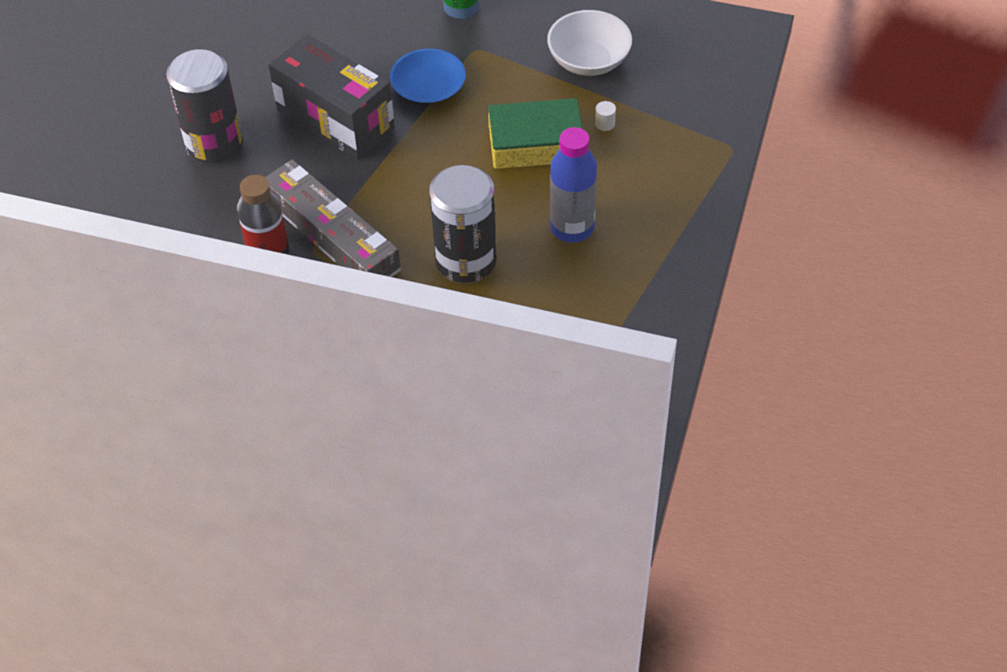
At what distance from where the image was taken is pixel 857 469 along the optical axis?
2510 mm

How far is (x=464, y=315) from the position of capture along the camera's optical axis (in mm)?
1103

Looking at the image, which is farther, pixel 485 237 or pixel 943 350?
pixel 943 350

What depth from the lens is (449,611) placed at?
1.485 m

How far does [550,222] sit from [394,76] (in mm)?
283

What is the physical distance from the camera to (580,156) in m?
1.652

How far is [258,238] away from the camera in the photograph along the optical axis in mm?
1693

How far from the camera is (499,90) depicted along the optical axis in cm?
188.3

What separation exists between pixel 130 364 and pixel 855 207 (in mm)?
1811

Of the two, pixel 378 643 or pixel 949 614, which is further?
pixel 949 614

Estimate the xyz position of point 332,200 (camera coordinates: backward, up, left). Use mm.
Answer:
(-1737, 147, 185)

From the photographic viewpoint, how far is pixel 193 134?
1781 millimetres

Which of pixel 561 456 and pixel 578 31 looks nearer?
pixel 561 456

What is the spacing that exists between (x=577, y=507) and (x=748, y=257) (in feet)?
5.133

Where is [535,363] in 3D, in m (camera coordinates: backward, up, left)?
(-1.123, -0.020, -0.022)

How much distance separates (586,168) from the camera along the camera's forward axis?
1.662 meters

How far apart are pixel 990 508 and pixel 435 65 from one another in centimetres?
116.0
